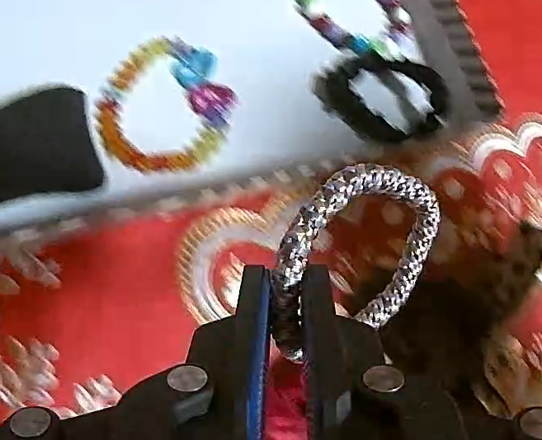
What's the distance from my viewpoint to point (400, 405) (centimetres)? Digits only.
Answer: 7.3
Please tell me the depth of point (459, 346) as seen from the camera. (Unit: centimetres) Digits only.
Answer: 24.3
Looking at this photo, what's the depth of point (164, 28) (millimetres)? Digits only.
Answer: 261
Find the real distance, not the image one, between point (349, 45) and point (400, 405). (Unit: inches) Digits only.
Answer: 9.9
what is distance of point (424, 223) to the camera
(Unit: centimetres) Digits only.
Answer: 15.1
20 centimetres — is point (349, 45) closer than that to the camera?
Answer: no
